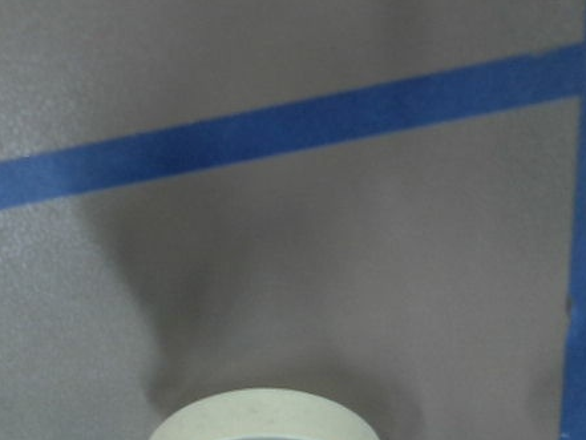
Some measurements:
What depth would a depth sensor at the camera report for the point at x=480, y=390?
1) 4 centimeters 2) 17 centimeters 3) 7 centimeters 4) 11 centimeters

2

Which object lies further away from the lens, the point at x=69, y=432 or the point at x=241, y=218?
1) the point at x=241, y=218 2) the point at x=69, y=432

2

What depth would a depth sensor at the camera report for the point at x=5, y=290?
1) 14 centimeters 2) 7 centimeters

1

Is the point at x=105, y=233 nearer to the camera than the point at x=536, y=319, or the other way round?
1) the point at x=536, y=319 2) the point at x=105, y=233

2

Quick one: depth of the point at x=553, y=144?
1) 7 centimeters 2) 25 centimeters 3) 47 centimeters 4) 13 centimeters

4

